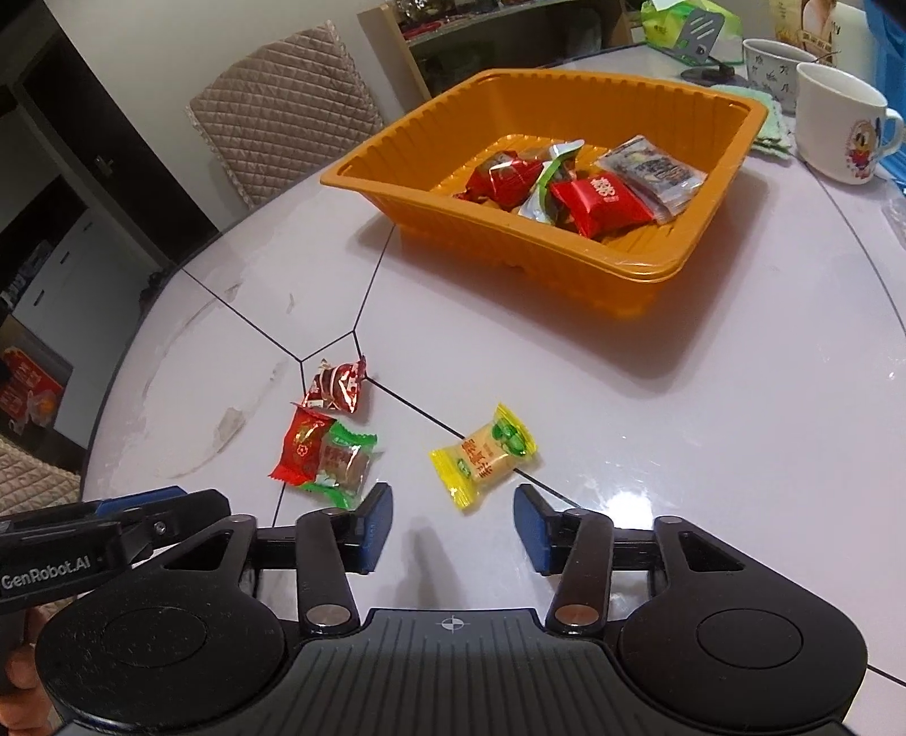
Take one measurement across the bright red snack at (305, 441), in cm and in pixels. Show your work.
Actual size: about 4.5 cm
Edge pixels: (289, 485), (317, 410)
Apparent size = sqrt((317 - 289)^2 + (485 - 410)^2) = 80 px
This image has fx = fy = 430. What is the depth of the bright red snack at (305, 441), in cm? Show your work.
Depth = focal length * actual size / apparent size = 430 * 4.5 / 80 = 24.2 cm
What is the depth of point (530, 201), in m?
0.260
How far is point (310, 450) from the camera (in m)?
0.224
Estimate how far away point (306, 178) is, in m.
0.491
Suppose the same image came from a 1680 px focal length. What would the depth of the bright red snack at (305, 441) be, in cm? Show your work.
Depth = focal length * actual size / apparent size = 1680 * 4.5 / 80 = 94.5 cm
